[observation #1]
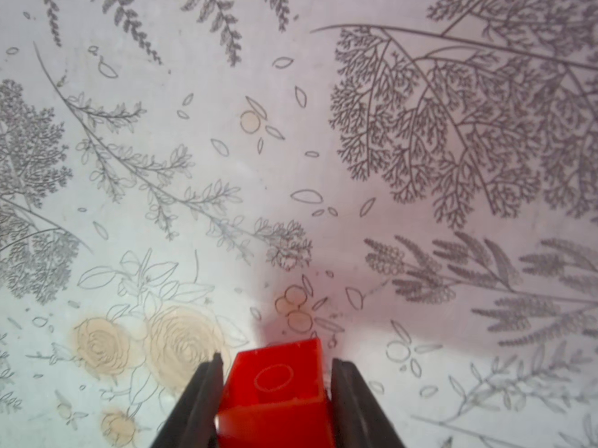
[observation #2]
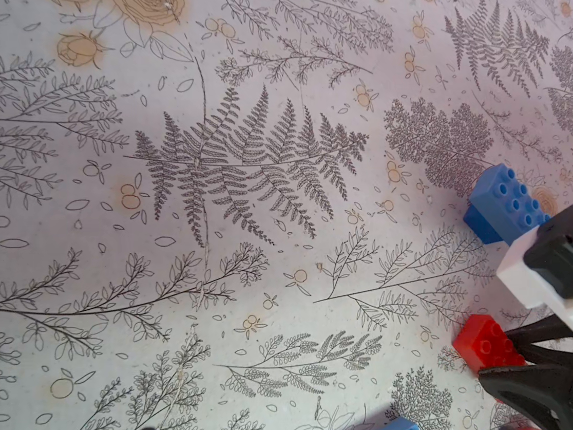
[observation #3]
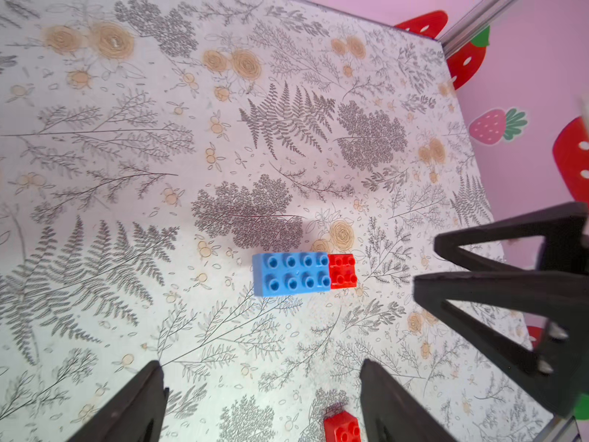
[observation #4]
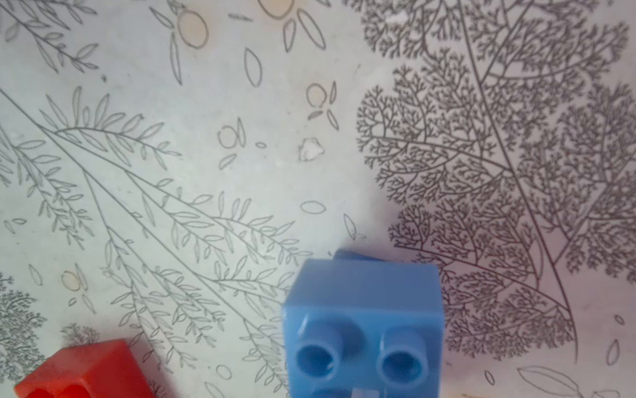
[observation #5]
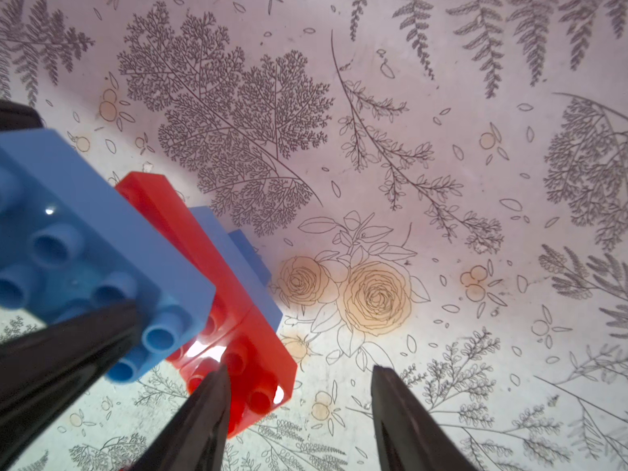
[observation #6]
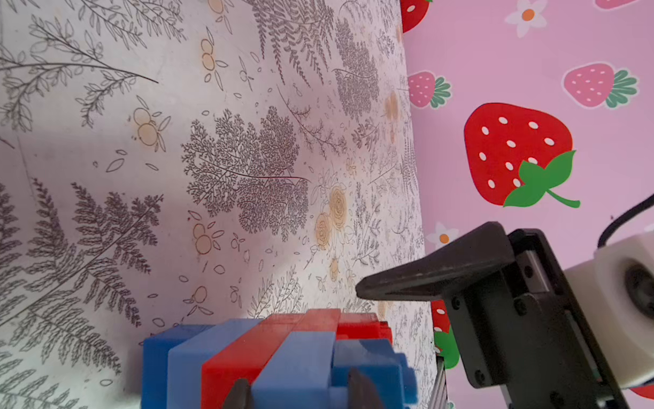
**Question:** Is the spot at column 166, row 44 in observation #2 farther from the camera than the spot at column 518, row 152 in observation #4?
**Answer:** Yes.

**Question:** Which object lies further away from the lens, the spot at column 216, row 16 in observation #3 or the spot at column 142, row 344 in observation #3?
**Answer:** The spot at column 216, row 16 in observation #3.

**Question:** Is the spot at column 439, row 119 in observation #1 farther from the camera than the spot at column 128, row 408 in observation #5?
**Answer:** No.

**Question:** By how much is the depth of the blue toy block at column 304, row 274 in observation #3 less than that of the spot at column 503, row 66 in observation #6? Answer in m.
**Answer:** 0.451 metres.

